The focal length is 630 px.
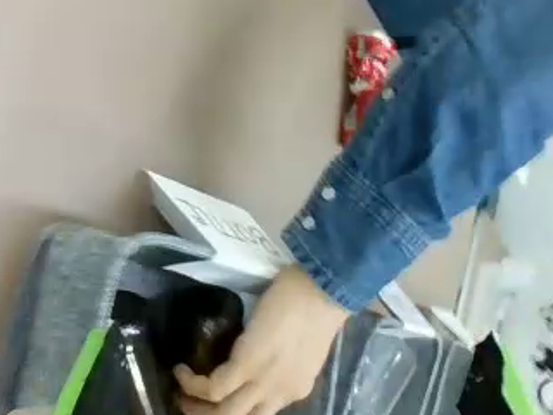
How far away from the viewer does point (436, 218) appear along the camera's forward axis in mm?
420

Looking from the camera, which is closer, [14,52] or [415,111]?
[14,52]

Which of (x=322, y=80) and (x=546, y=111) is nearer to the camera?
(x=546, y=111)

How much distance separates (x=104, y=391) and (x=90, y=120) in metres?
0.298

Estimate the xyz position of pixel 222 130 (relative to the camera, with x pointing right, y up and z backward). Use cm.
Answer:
(-4.5, 6.4, -51.9)

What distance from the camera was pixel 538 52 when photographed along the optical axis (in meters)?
0.406

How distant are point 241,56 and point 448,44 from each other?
0.615ft

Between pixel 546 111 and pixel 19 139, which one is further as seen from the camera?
pixel 546 111

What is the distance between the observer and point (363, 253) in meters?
0.419

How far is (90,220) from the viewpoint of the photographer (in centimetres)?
40.8

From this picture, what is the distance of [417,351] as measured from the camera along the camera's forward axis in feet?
2.779

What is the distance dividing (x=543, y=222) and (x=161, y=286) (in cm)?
368.0

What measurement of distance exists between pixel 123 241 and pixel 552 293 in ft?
12.141

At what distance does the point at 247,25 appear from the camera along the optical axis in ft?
1.741

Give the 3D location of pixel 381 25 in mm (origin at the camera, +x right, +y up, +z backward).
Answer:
(138, 238, -790)

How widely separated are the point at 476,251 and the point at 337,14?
1663 millimetres

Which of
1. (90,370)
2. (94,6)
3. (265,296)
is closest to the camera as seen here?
(90,370)

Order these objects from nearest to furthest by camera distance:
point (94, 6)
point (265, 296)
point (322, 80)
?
point (94, 6)
point (265, 296)
point (322, 80)

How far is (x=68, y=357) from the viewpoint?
312 mm

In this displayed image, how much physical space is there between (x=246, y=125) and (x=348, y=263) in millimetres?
183

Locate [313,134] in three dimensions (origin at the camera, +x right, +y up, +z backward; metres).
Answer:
(0.039, 0.077, -0.655)

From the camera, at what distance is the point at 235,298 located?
47.3 centimetres

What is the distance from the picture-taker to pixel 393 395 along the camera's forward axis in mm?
848
